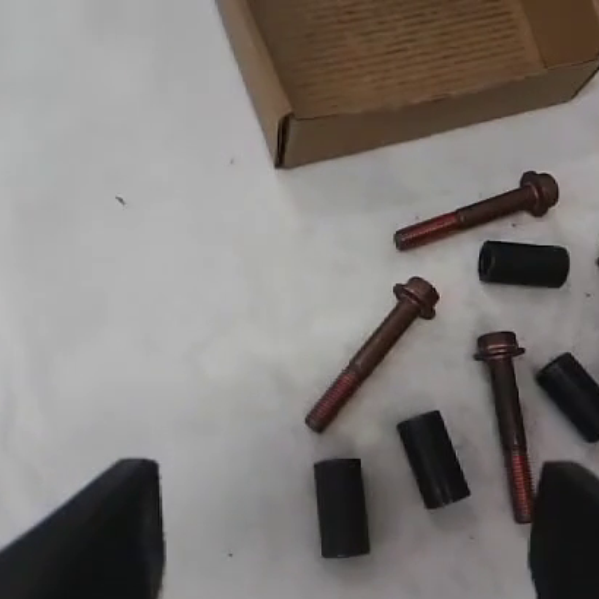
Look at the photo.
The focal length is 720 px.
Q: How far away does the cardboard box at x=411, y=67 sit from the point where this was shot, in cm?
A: 32.8 centimetres
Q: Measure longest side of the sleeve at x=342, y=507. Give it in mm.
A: 34 millimetres
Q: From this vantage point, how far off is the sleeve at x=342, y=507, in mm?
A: 256 millimetres
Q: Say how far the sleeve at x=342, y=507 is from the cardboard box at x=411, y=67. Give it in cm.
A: 19.7 centimetres
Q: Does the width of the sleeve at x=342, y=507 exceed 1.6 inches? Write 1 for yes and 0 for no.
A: 0
